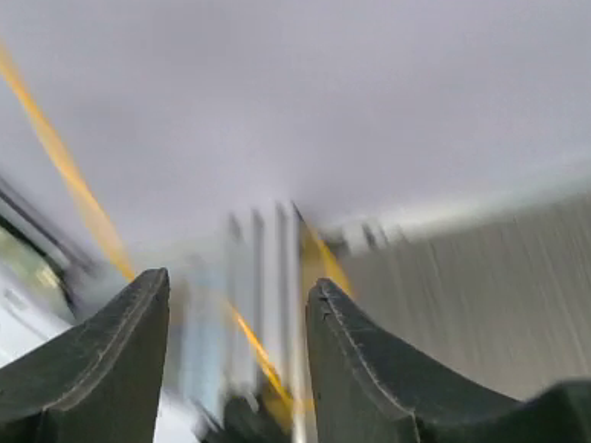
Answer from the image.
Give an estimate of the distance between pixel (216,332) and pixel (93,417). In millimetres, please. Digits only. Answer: 559
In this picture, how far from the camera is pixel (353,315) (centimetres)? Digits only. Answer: 11.4
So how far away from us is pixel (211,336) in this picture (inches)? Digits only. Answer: 24.5
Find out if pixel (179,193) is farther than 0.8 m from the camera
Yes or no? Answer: No.
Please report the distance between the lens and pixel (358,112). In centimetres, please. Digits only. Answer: 57.9
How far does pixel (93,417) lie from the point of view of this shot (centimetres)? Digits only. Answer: 7.5
